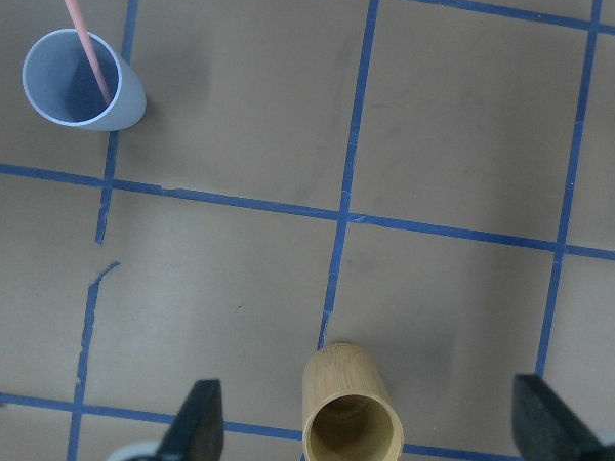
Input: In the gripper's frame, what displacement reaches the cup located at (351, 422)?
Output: Right by 0.9 centimetres, then down by 18.0 centimetres, then forward by 30.3 centimetres
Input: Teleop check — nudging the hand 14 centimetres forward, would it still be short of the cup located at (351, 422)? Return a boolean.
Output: True
